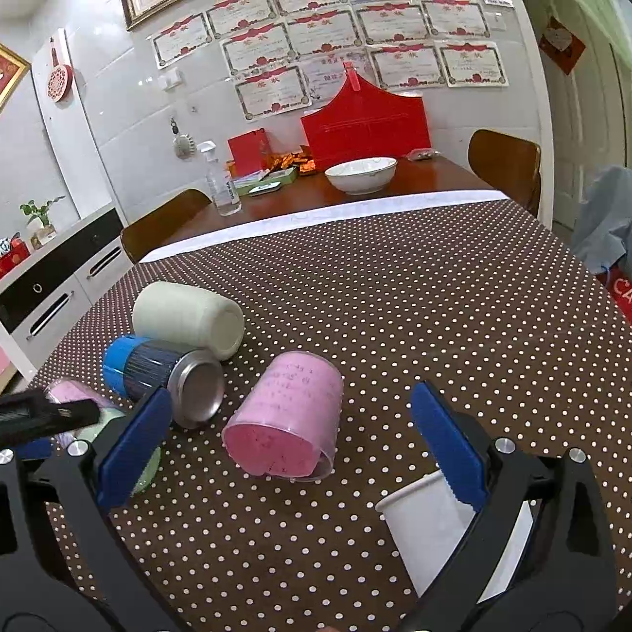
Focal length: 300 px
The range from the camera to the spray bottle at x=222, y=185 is 0.754 meters.
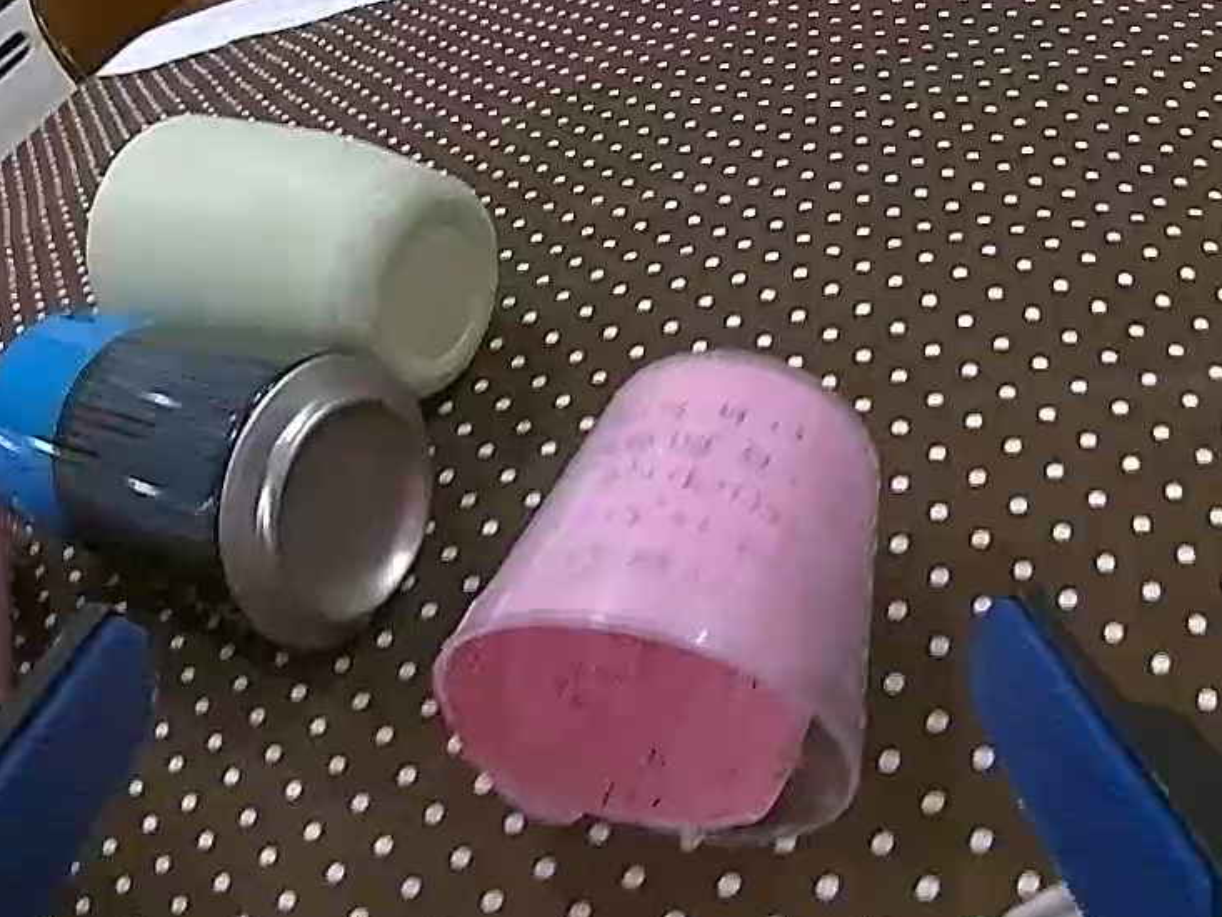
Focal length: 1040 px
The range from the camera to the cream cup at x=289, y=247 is 0.247 meters.
